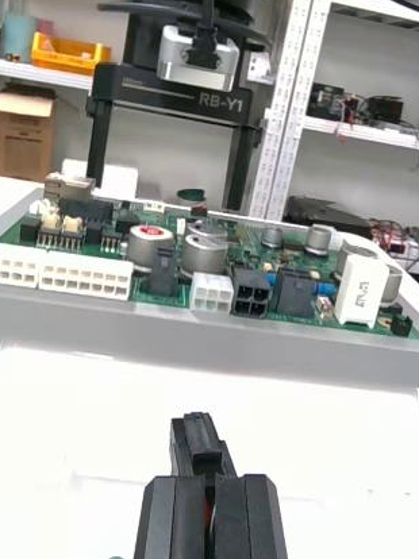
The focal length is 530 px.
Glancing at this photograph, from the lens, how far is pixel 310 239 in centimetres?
29.0

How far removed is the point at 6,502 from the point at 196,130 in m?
2.704

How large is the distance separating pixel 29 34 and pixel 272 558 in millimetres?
2726

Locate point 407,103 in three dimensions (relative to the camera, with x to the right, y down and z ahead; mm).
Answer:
(1125, -1004, 2927)

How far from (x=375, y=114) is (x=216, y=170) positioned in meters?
0.924

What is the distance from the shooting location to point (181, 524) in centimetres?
9.5

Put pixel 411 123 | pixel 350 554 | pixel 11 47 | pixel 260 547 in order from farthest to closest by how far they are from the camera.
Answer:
pixel 411 123 > pixel 11 47 > pixel 350 554 > pixel 260 547

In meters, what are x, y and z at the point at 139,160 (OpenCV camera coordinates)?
(-0.378, -0.654, 2.875)

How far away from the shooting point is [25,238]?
0.242 meters

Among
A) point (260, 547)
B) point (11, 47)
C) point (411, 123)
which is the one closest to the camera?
point (260, 547)

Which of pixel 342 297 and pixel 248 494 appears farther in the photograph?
pixel 342 297

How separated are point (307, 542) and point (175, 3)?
33.5 centimetres

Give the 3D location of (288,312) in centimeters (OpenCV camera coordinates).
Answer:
(3.1, 1.3, 21.0)

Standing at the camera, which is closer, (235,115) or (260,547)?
(260,547)

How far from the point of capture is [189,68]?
11.07 inches

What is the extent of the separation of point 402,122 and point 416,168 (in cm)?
27.7

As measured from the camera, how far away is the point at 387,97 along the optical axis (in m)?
2.842

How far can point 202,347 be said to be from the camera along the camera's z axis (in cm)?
19.6

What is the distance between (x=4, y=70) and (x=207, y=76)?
2382 mm

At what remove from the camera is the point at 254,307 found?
0.203 meters

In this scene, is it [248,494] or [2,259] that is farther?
[2,259]

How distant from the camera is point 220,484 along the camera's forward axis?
103 millimetres

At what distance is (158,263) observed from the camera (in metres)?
0.205
